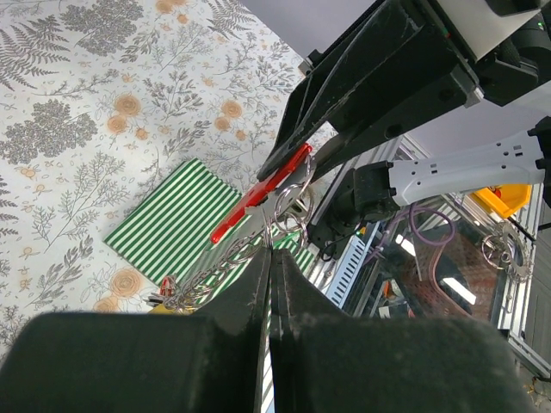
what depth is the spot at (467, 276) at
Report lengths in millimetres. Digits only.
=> 772
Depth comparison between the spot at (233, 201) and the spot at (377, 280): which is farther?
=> spot at (377, 280)
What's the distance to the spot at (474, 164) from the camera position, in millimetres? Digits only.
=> 472
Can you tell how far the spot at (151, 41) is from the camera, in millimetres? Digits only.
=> 606
